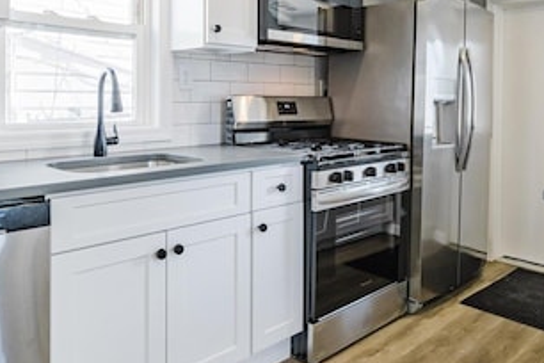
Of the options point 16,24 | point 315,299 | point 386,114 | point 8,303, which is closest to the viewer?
point 8,303

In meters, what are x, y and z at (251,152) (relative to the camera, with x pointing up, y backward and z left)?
(0.16, -2.46, 0.09)

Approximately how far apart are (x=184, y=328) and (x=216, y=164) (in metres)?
0.64

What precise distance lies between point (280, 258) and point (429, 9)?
5.37 feet

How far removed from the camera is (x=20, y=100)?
2.19m

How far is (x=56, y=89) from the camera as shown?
2.28m

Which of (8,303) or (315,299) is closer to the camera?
(8,303)

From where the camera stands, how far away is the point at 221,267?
2.15 metres

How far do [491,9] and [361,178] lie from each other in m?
2.15

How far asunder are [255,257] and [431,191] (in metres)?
1.29

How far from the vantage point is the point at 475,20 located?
3.13 metres

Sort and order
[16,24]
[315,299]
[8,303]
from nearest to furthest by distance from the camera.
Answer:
[8,303], [16,24], [315,299]

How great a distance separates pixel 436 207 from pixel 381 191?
53 cm

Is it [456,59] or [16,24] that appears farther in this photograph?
[456,59]

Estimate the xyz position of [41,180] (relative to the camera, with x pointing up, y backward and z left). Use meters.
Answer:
(0.01, -1.67, 0.74)

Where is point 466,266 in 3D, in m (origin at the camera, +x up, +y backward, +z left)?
(-0.54, -3.40, -1.31)

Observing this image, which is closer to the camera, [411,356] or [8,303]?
[8,303]

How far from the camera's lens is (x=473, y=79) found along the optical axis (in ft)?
10.3

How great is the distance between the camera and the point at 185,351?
207cm

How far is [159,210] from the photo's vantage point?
190 centimetres

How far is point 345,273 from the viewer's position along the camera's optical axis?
2654mm

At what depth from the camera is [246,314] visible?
7.45 feet

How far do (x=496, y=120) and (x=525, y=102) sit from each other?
0.83ft
